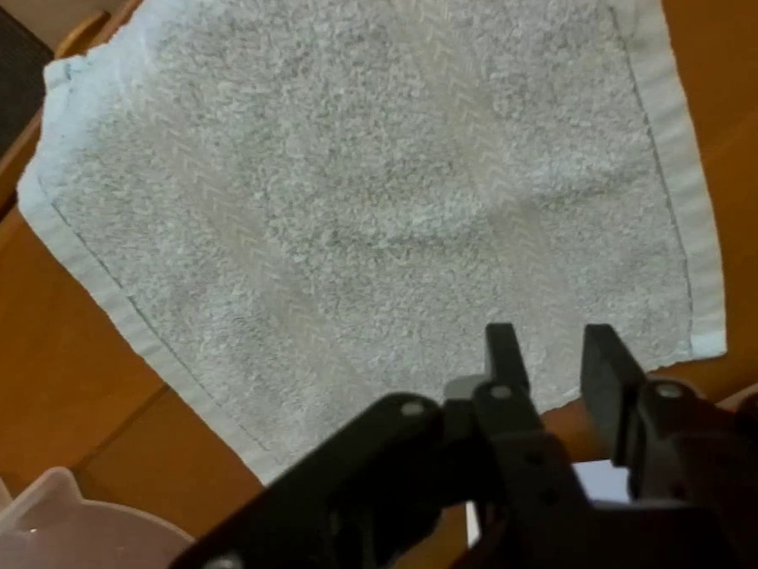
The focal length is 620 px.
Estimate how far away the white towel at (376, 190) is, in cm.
23.3
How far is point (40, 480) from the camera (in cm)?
28.0
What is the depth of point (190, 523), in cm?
31.6
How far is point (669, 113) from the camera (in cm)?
22.0
